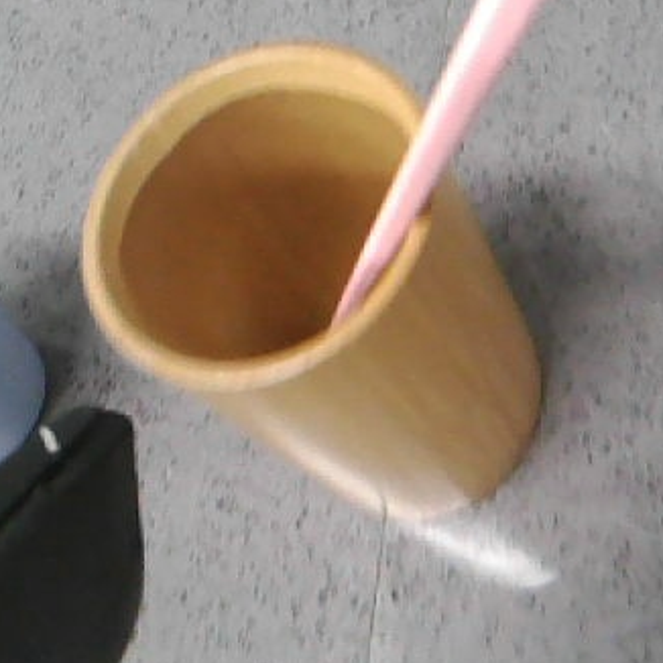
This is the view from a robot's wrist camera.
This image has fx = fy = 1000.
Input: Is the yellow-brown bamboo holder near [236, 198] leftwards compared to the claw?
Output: yes
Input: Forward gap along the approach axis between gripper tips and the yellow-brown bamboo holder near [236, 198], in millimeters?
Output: 146 mm
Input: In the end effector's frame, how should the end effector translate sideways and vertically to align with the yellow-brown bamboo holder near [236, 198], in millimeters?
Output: left 49 mm; down 21 mm
